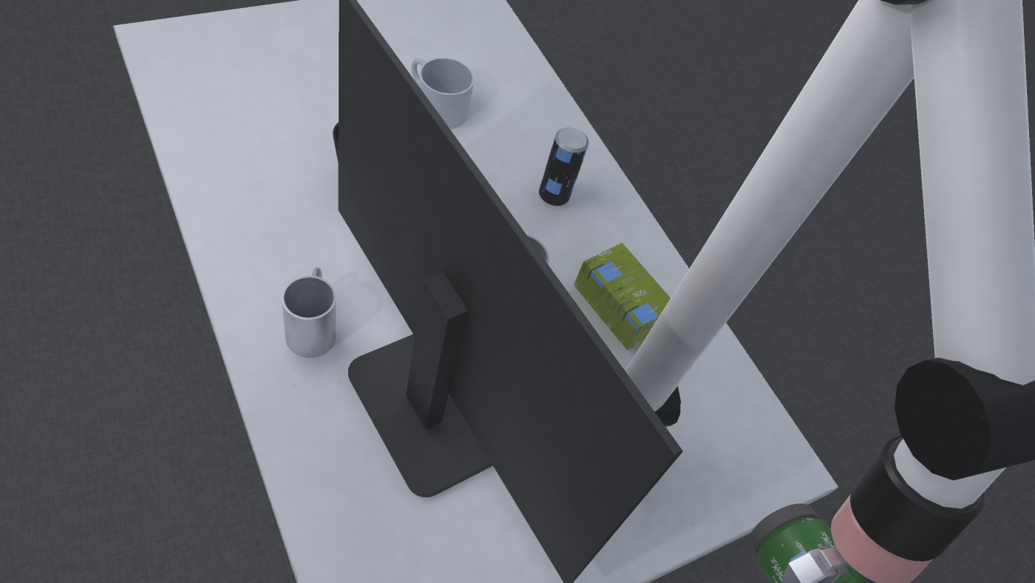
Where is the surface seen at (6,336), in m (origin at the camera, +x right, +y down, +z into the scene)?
(-1.193, 0.104, 1.922)

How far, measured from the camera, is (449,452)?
1069 mm

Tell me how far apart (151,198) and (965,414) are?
2143 mm

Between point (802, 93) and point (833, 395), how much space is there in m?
1.818

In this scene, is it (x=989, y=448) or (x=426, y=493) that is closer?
(x=989, y=448)

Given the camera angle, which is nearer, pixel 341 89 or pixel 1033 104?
pixel 341 89

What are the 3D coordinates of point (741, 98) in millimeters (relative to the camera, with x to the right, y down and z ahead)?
(789, -682, 2907)

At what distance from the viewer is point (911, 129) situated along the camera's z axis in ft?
9.774

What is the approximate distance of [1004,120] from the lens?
48.5 centimetres

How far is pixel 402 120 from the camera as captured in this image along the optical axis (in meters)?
0.848

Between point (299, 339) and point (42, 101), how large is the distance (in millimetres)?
1747

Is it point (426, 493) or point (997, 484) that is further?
point (997, 484)

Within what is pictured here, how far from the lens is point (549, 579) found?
1009mm

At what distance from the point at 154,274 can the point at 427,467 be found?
1.337 meters

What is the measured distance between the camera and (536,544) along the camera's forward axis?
1030mm

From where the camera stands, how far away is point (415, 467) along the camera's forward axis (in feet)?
3.440

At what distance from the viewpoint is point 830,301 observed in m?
2.441
